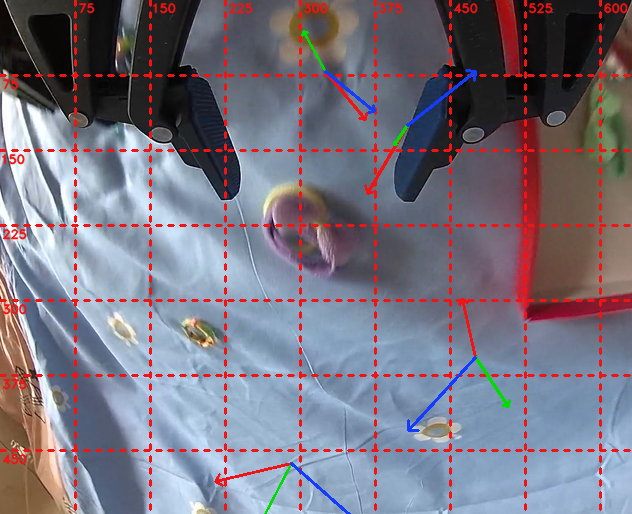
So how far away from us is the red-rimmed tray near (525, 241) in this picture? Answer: 13.5 cm.
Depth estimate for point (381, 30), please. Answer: 11.7 cm.
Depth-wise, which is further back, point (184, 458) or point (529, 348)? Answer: Point (184, 458).
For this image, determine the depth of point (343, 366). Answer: 21.0 cm.
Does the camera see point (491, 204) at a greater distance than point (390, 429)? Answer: No.
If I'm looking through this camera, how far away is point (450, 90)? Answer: 6.2 cm.
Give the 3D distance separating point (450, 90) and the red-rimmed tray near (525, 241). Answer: 11.1 cm.
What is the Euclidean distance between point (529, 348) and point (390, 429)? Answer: 14.0 cm.
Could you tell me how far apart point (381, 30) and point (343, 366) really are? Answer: 21.2 cm.
